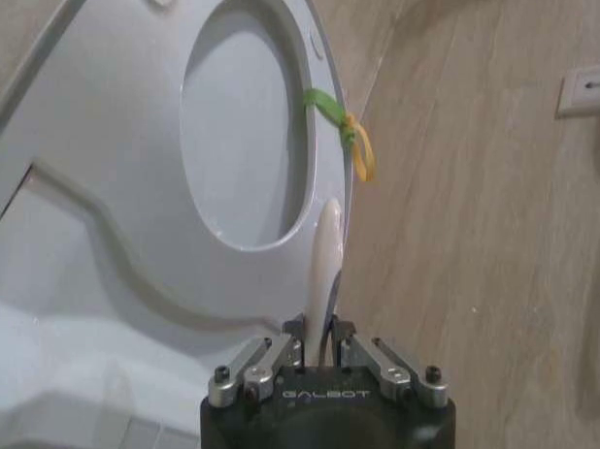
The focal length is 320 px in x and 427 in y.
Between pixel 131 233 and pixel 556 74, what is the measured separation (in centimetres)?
88.1

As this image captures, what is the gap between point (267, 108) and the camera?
49.9 cm

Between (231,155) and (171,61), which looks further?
(231,155)

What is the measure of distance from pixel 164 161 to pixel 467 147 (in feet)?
2.390

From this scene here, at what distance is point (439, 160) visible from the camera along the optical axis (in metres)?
0.818

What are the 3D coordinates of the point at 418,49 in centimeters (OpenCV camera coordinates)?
(39.3, -43.5, 104.1)

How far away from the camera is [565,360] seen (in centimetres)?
50.2

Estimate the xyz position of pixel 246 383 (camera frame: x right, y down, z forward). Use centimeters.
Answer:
(-2.3, 5.0, 13.2)

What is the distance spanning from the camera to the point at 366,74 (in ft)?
3.577

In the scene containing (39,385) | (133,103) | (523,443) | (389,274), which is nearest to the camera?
(39,385)

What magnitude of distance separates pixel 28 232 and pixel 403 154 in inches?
33.02

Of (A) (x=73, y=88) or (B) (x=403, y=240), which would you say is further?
(B) (x=403, y=240)

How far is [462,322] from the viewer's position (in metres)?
0.626

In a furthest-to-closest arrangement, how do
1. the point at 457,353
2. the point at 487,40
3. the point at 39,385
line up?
the point at 487,40, the point at 457,353, the point at 39,385

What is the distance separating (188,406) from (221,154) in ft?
0.787

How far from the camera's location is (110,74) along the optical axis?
0.929ft

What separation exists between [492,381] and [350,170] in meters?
0.385

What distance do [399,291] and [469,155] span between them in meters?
0.305

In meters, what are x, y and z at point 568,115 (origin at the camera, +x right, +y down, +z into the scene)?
(0.562, -0.171, 0.650)

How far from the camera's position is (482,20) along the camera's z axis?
35.91 inches

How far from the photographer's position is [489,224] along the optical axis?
2.190 ft

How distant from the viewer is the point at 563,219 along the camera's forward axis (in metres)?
0.581
